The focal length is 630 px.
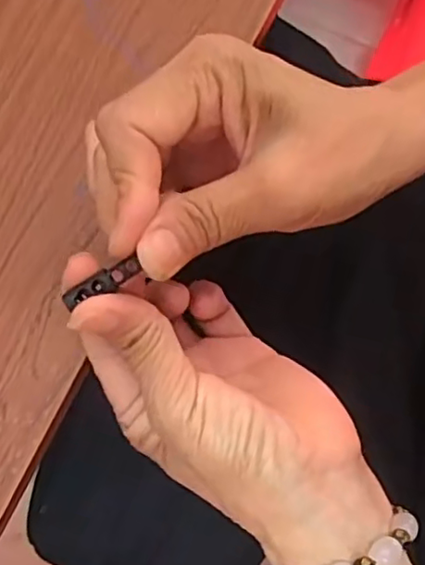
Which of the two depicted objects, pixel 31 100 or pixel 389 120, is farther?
pixel 31 100

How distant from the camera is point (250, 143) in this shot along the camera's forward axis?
0.23 m

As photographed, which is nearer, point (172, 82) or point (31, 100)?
point (172, 82)

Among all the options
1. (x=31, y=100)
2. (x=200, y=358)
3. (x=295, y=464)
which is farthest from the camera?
(x=31, y=100)

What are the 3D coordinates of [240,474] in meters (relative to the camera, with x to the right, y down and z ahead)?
(0.010, 0.066, 0.211)

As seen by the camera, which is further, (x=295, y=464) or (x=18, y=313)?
(x=18, y=313)

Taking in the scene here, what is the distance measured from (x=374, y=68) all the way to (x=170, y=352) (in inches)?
28.59

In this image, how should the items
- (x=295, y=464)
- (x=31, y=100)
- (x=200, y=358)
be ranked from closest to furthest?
(x=295, y=464)
(x=200, y=358)
(x=31, y=100)

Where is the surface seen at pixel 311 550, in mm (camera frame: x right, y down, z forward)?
(35, 95, 214)

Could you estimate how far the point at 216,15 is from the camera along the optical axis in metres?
0.36

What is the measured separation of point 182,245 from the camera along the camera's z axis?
0.730 ft

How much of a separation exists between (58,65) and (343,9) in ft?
2.54

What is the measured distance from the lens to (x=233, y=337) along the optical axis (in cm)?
28.1

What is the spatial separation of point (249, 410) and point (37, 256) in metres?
0.14

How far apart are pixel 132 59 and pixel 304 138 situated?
0.525ft

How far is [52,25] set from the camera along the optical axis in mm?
341

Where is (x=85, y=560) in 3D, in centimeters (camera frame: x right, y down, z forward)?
(-7.5, 16.5, 35.9)

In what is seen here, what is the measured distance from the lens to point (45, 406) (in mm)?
276

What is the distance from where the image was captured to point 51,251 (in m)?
0.30

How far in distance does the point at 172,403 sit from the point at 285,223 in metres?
0.07

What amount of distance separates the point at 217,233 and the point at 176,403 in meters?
0.06

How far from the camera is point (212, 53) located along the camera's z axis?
21.8cm

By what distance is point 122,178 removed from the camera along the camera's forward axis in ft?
0.70
